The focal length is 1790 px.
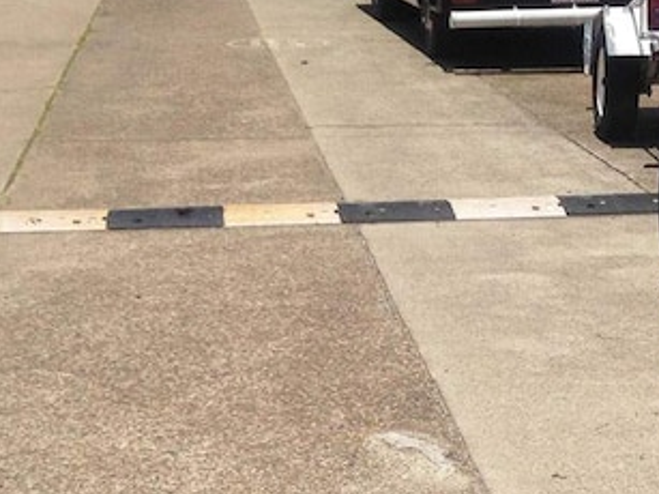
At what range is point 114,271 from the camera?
305 inches

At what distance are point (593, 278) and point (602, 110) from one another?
3562 millimetres

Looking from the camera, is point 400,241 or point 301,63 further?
point 301,63

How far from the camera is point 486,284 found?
744cm

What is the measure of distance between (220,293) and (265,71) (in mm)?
7260

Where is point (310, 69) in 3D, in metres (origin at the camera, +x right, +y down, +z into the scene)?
(-0.15, -1.43, 14.57)

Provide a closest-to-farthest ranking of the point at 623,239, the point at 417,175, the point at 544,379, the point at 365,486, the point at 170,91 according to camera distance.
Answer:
1. the point at 365,486
2. the point at 544,379
3. the point at 623,239
4. the point at 417,175
5. the point at 170,91

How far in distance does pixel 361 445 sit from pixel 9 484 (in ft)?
3.49

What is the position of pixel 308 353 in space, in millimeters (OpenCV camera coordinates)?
(-77, 386, 6506)

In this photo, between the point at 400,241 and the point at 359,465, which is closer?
the point at 359,465

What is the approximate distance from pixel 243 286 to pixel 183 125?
4.36 m

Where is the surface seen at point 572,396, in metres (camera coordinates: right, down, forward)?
(0.81, 0.50, 5.94)

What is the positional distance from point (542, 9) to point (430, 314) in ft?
23.6

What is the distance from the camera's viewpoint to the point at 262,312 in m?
7.07

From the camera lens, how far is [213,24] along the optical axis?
18201mm

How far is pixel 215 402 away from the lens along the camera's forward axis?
594 cm

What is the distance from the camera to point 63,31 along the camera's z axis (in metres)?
17.5

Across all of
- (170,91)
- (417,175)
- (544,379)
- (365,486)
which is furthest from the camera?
(170,91)

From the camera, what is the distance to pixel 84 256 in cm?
805

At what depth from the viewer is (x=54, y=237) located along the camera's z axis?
8448 mm

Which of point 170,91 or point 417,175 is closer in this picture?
point 417,175

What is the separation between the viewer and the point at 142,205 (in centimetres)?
909

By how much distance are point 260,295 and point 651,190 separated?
112 inches
